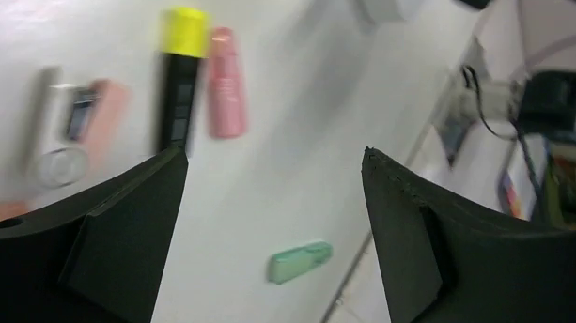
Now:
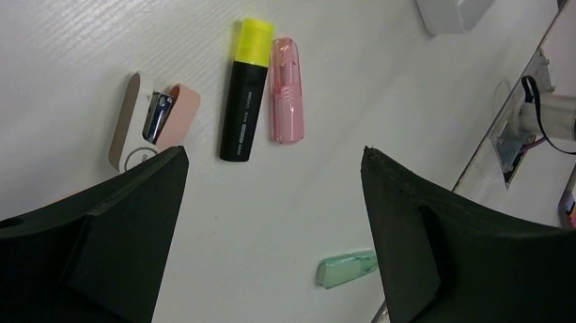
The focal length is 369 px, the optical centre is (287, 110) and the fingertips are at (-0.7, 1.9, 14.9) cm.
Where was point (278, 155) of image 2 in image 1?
[219, 149]
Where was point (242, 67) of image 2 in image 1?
[176, 58]
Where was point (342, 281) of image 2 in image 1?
[294, 275]
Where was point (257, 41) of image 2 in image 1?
[192, 31]
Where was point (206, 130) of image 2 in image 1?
[139, 126]
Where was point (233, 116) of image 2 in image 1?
[167, 110]
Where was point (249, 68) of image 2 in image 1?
[183, 59]
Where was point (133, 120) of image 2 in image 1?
[52, 118]
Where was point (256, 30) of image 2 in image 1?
[190, 19]
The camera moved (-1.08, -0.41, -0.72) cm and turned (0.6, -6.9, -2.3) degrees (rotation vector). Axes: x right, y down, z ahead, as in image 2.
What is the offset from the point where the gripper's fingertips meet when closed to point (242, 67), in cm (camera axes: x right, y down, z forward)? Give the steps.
In image 1: (176, 58)
Lens distortion: small
With the camera's turn undone = (176, 58) rotated by (-0.6, 6.9, 2.3) degrees = (225, 60)
Disparity in x = 225 − 242 = -17 px
Pixels from centre = 225 − 287 = -62 px
Depth = (focal length × move right − pixels from centre × move ahead) ÷ disparity = (369 × (-1.08) − (-62) × (-0.72)) ÷ (-17) = (-398.52 − 44.64) ÷ (-17) = -443.16 ÷ (-17) = 26.1 cm
Right of the camera = (x − centre x) × depth ÷ focal length = (242 − 287) × 26.1 ÷ 369 = -3.2 cm
Down from the camera = (y − centre y) × depth ÷ focal length = (67 − 110) × 26.1 ÷ 369 = -3.0 cm
From the fingertips = (right, down, depth) − fingertips = (-3.2, -3.0, 26.1) − (-0.7, 1.9, 14.9) = (-2.5, -4.9, 11.2) cm
Between the fingers? no
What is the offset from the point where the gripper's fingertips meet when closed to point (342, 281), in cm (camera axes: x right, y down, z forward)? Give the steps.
In image 1: (294, 275)
Lens distortion: small
With the camera's turn undone = (294, 275) rotated by (-0.6, 6.9, 2.3) degrees = (332, 282)
Disparity in x = 332 − 342 = -10 px
Pixels from centre = 332 − 287 = 45 px
Depth = (focal length × move right − pixels from centre × move ahead) ÷ disparity = (369 × (-1.08) − 45 × (-0.72)) ÷ (-10) = (-398.52 − (-32.4)) ÷ (-10) = -366.12 ÷ (-10) = 36.6 cm
Right of the camera = (x − centre x) × depth ÷ focal length = (342 − 287) × 36.6 ÷ 369 = 5.5 cm
Down from the camera = (y − centre y) × depth ÷ focal length = (281 − 110) × 36.6 ÷ 369 = 17.0 cm
From the fingertips = (right, down, depth) − fingertips = (5.5, 17.0, 36.6) − (-0.7, 1.9, 14.9) = (6.2, 15.1, 21.7) cm
Between the fingers? no
